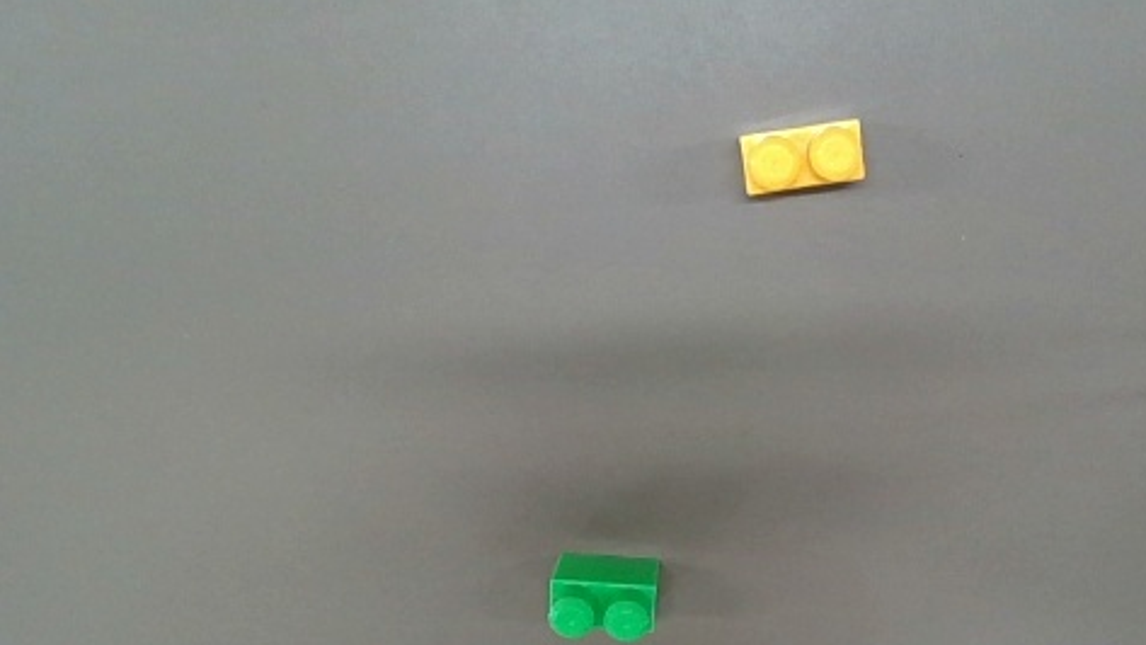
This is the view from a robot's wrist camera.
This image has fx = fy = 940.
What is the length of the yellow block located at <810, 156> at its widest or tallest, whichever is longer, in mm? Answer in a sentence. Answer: The length of the yellow block located at <810, 156> is about 60 mm.
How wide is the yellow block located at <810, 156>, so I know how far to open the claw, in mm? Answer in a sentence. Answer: The physical width of the yellow block located at <810, 156> comes out to 31 mm.
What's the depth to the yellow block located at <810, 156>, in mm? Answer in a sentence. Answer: The camera's distance to the yellow block located at <810, 156> comes out to 484 mm.
